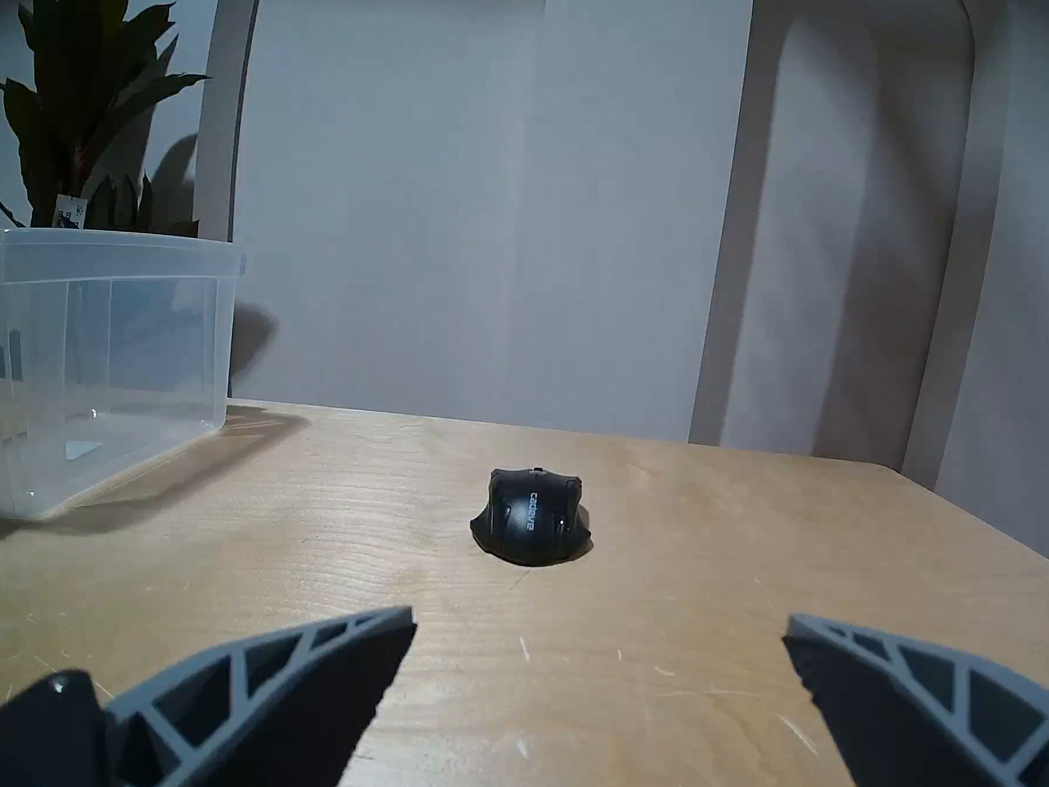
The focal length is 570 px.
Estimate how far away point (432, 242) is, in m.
1.501
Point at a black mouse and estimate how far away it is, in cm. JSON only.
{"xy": [532, 525], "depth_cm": 32.8}
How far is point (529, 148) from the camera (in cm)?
129.8
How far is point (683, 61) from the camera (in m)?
1.279
